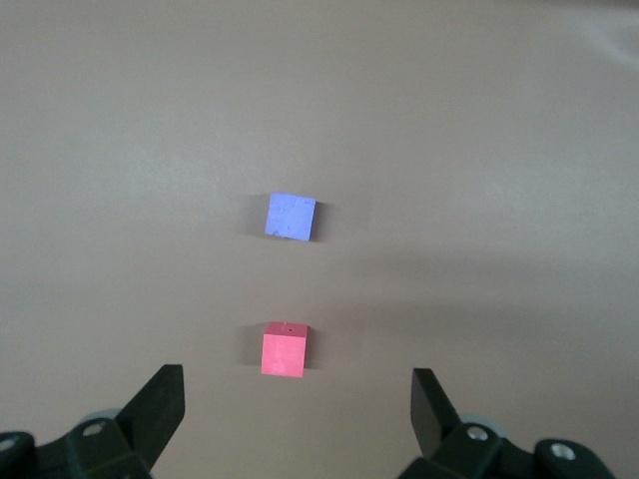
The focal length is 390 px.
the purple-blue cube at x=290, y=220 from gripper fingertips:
0.38 meters
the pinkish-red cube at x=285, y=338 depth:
0.54 meters
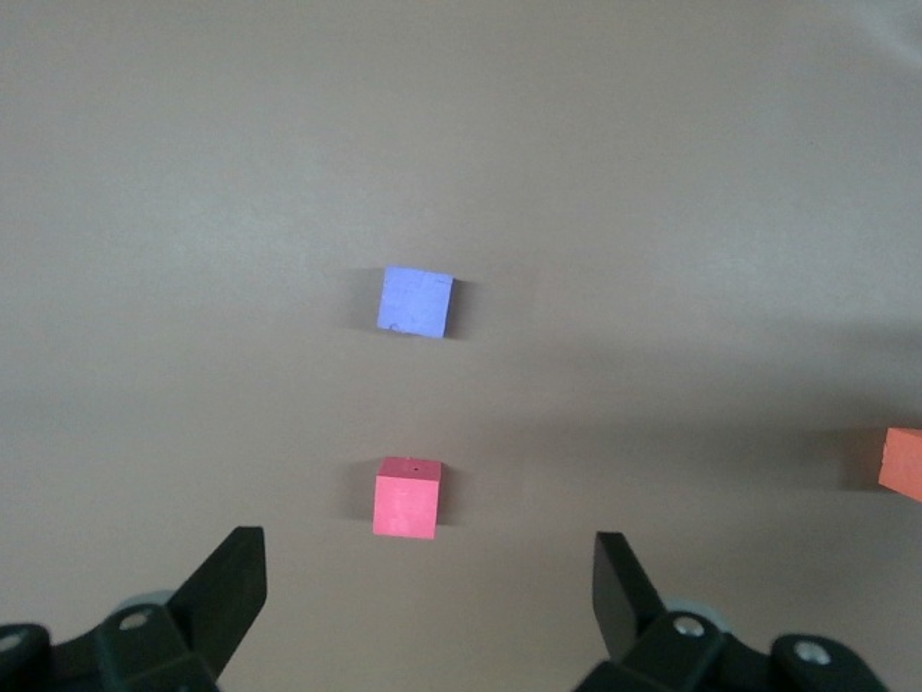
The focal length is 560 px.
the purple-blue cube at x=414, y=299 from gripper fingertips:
0.37 meters
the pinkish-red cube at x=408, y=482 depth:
0.53 meters
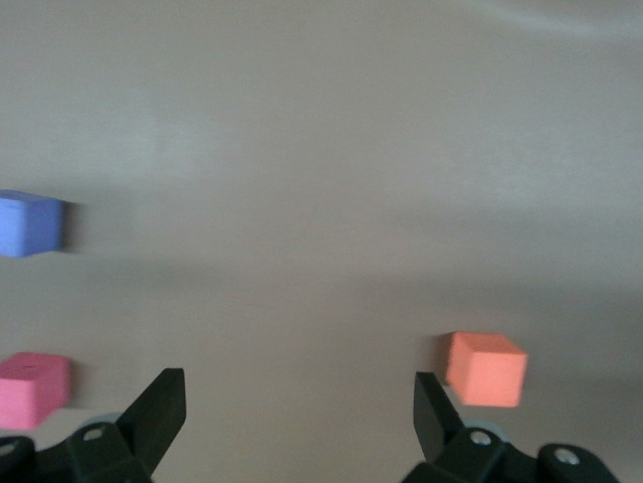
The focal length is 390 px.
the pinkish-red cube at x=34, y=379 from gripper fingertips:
0.41 meters
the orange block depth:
0.42 meters
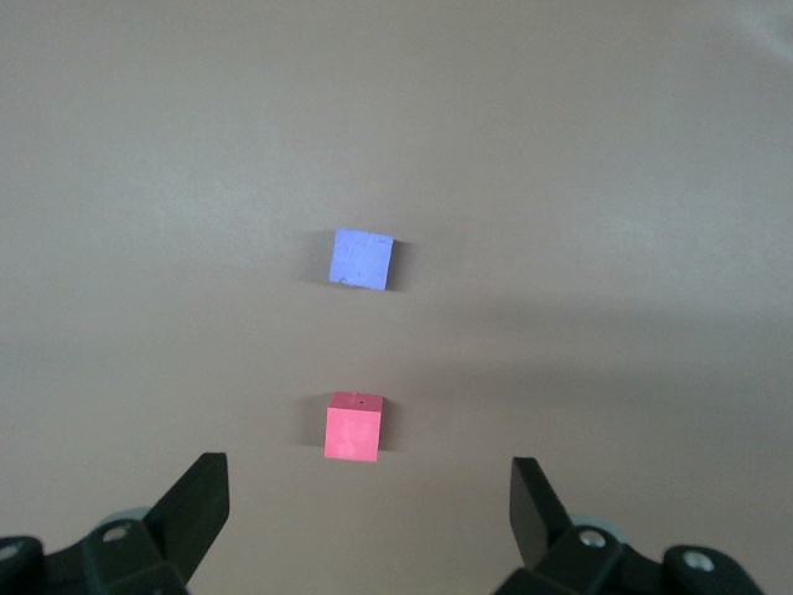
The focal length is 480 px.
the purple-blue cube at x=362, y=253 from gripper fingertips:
0.37 meters
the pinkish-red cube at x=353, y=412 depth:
0.53 meters
